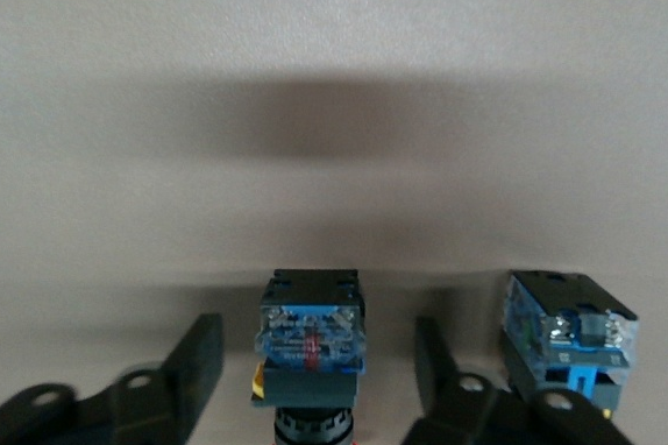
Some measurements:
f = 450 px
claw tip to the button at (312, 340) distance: 1.7 cm
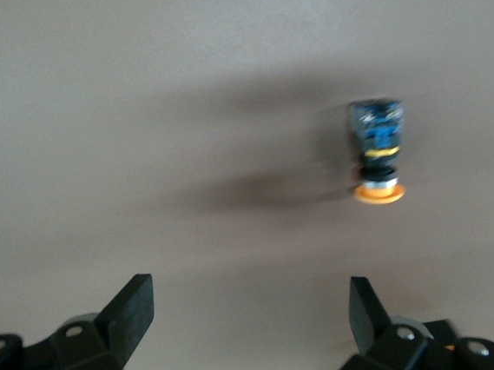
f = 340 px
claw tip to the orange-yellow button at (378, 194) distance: 14.7 cm
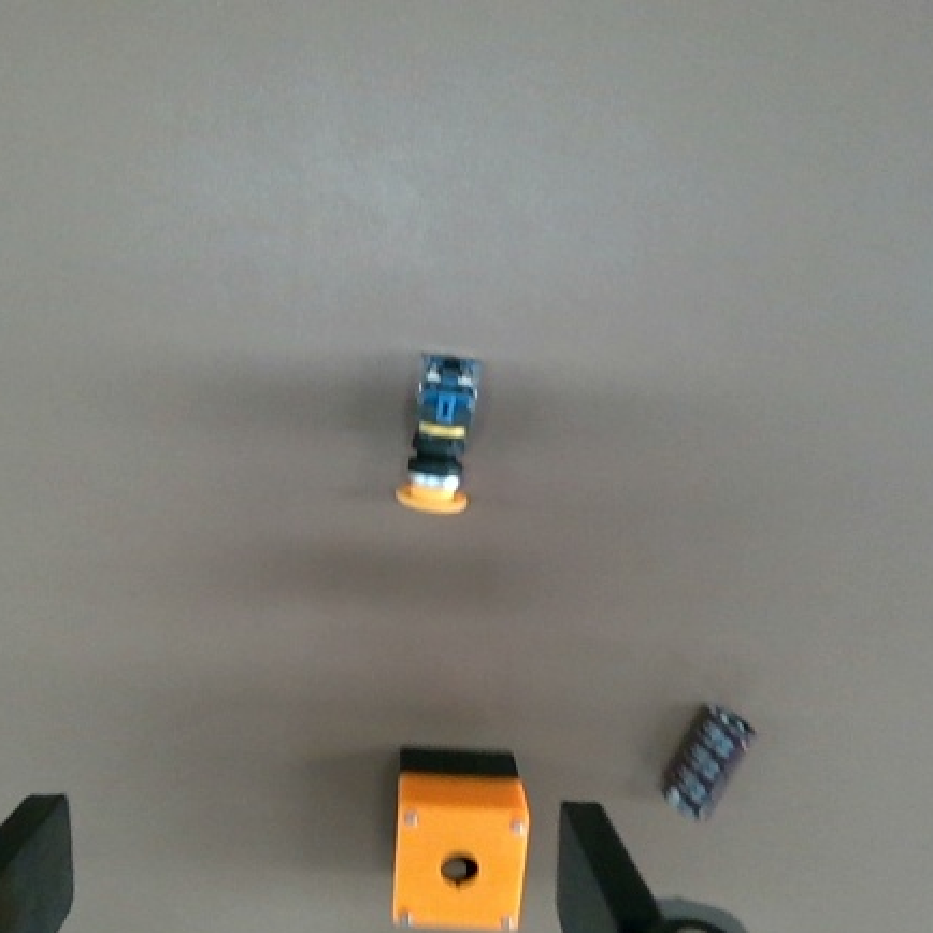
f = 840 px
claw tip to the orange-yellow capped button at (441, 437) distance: 28.3 cm
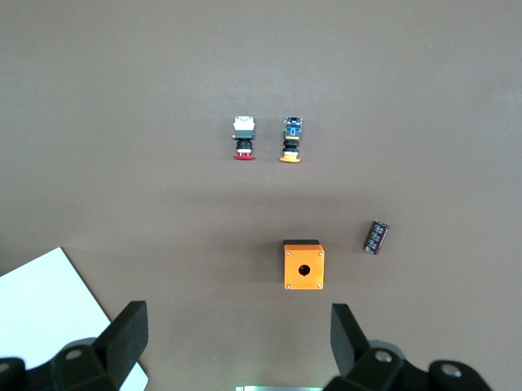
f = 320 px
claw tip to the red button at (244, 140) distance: 44.7 cm
